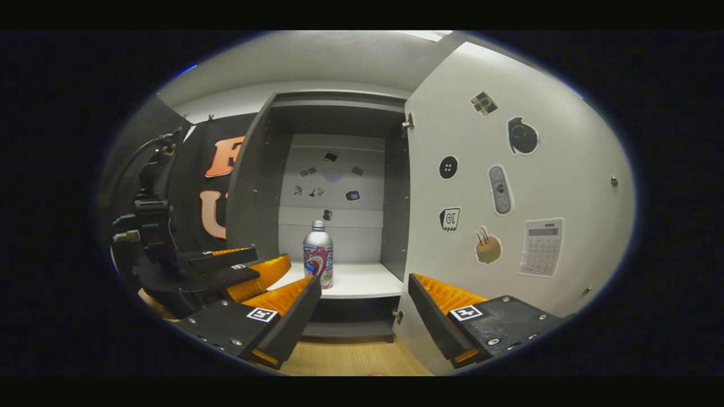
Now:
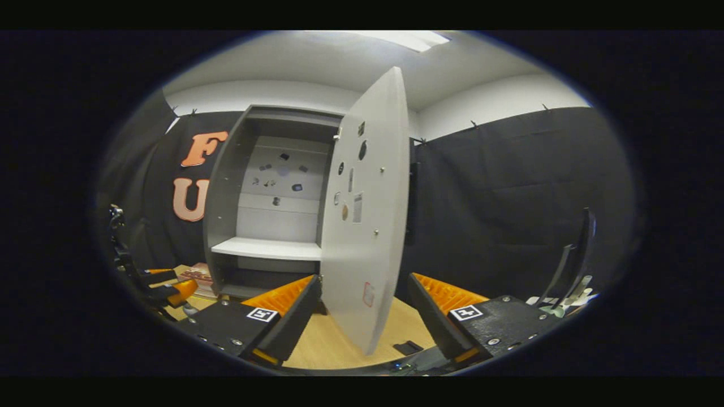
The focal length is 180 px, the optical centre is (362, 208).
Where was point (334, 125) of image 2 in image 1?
[393, 110]
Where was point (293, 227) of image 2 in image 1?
[352, 246]
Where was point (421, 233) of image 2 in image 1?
hidden
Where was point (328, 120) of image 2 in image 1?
[381, 104]
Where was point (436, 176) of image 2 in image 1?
hidden
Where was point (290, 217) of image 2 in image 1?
[348, 233]
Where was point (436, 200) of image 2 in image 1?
hidden
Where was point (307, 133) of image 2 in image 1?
[357, 124]
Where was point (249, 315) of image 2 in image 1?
on the gripper
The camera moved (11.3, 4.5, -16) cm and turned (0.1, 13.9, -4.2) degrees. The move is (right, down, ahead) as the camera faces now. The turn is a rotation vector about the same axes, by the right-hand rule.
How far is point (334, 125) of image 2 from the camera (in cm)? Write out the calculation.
Match in image 1: (393, 110)
Lens distortion: too large to triangulate
Estimated depth ≈ 61.7 cm
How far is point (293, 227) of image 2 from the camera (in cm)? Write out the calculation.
Match in image 1: (352, 246)
Lens distortion: small
Corrected for the turn = (352, 246) rotated by (-0.1, -13.9, 4.2) degrees = (304, 246)
Disparity in y = 246 - 227 = 19 px
Pixels from centre = 246 - 208 = 38 px
Depth = (focal length · move down - pixels from centre · move ahead) / disparity = (180 · 4.5 - 38 · (-16)) / 19 = (810 - (-608)) / 19 = 1418 / 19 = 74.6 cm
